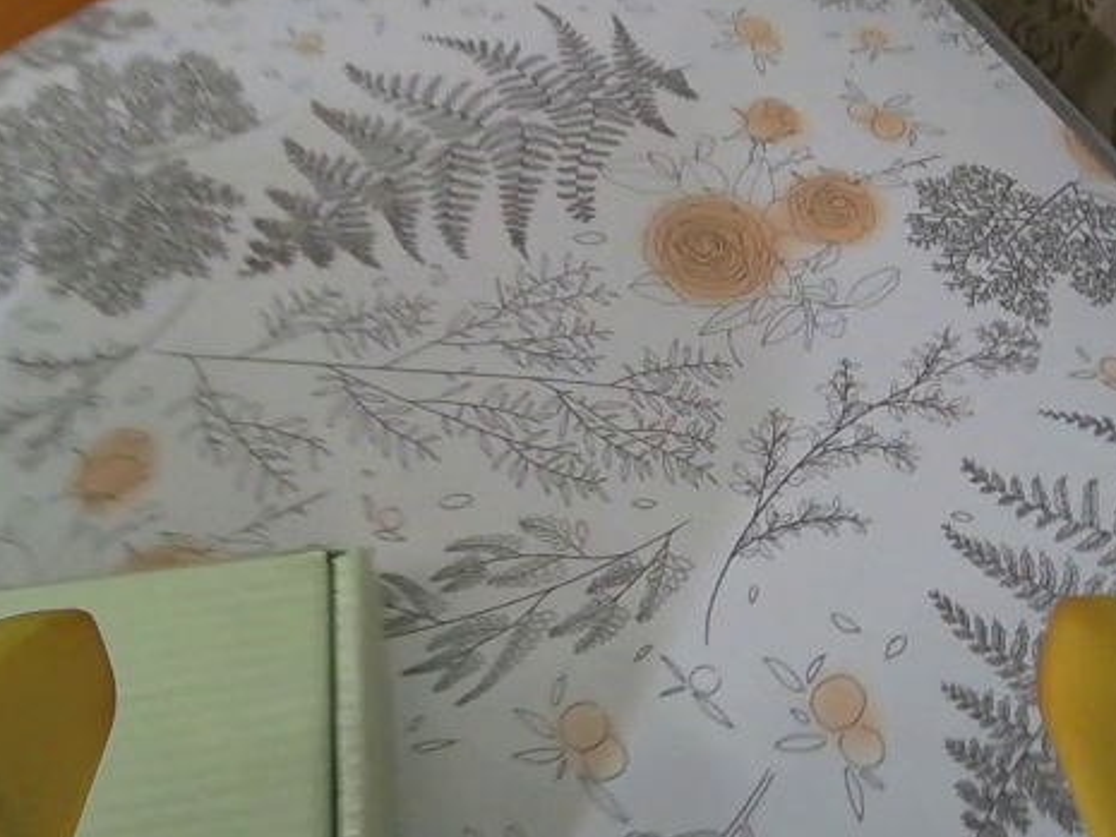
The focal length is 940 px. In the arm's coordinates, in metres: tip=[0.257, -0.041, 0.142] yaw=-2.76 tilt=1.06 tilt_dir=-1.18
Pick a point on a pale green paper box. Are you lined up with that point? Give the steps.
Pale green paper box: pixel (250, 744)
Spot straight below the gripper: (576, 818)
Gap right in the picture: about -0.058 m
Gap up in the picture: about 0.007 m
Picture right, in the arm's axes = (cos(yaw), sin(yaw)) = (cos(-2.76), sin(-2.76)) = (-0.928, -0.372)
Picture up, in the arm's axes = (-sin(yaw), cos(yaw)) = (0.372, -0.928)
Move = gap right * picture right + gap up * picture up = -0.058 * (-0.928, -0.372) + 0.007 * (0.372, -0.928) = (0.056, 0.015) m
Target = tip + move = (0.257, -0.041) + (0.056, 0.015) = (0.313, -0.026) m
Distance to move = sqrt(0.056^2 + 0.015^2) = 0.058 m
Lined up (within 0.02 m)? 0.058 >= 0.02, so no
